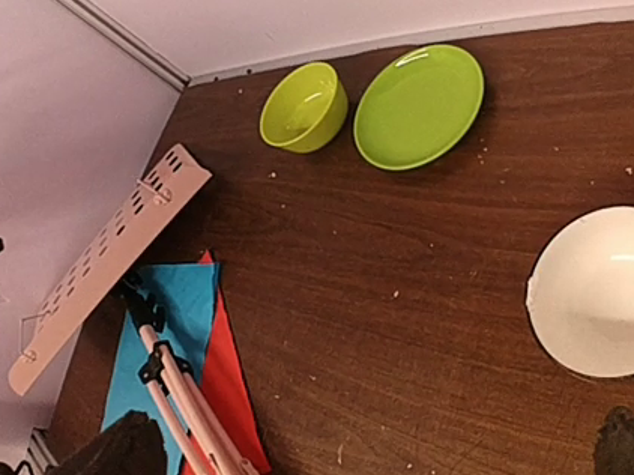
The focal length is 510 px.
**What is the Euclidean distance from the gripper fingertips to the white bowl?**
28.3 centimeters

